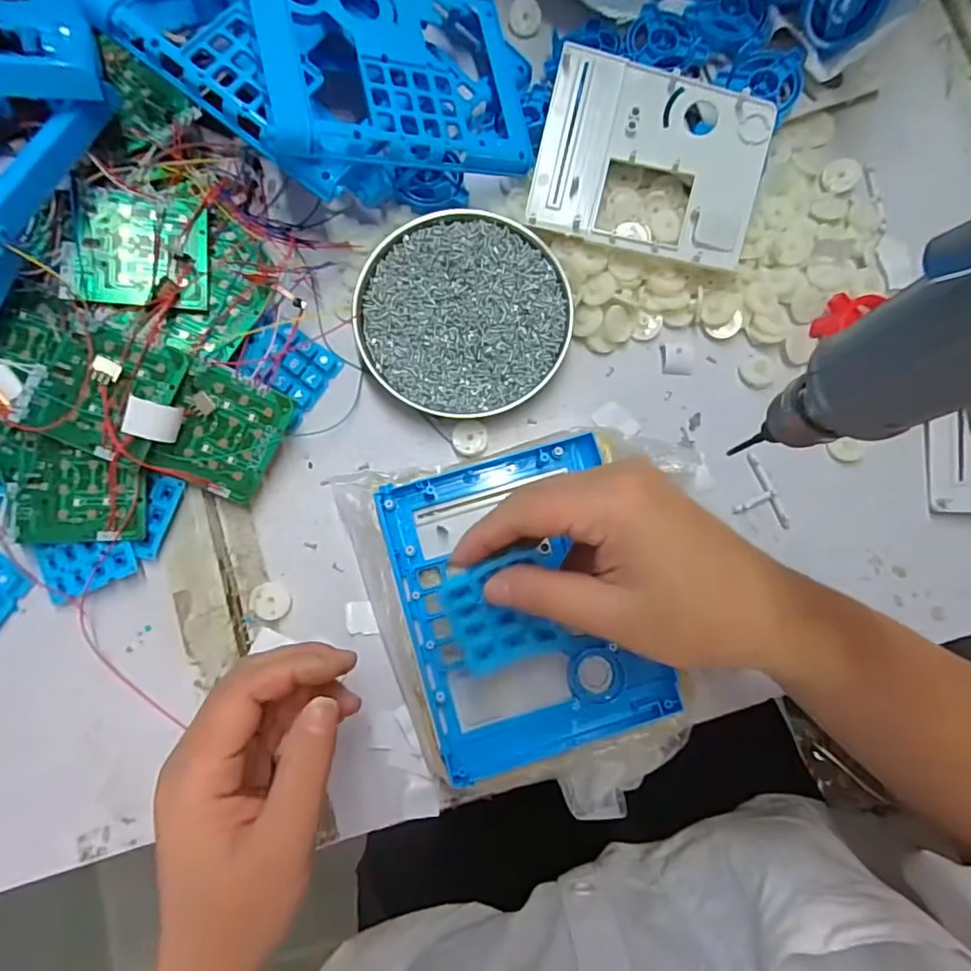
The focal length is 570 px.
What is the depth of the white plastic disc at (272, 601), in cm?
35.0
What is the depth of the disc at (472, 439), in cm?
36.7
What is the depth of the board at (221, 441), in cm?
34.0
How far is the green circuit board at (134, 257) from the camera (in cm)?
33.3
